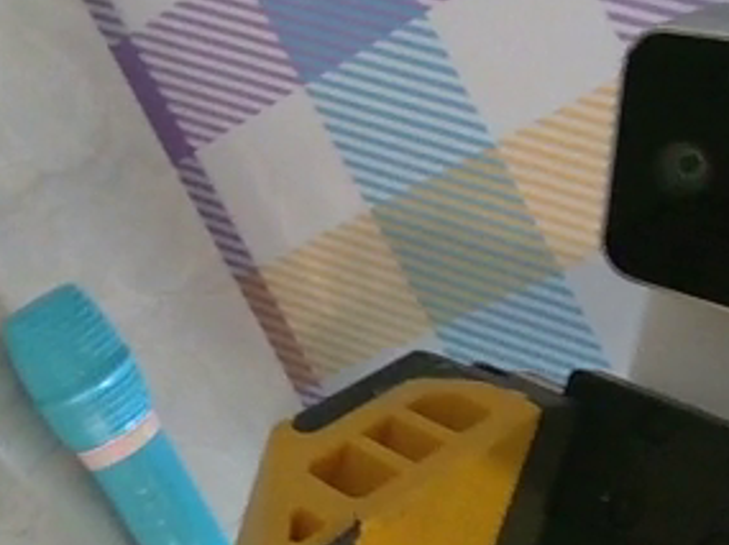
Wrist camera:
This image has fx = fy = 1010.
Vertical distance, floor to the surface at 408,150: 11.6 cm.
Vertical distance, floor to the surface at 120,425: 3.5 cm.
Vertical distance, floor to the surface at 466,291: 10.6 cm.
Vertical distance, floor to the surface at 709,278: 26.7 cm.
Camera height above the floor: 27.8 cm.
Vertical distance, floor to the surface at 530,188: 17.0 cm.
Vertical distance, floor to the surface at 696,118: 27.6 cm.
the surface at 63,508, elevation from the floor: 0.0 cm.
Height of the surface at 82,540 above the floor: 0.0 cm.
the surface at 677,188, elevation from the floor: 26.9 cm.
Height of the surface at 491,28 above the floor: 19.3 cm.
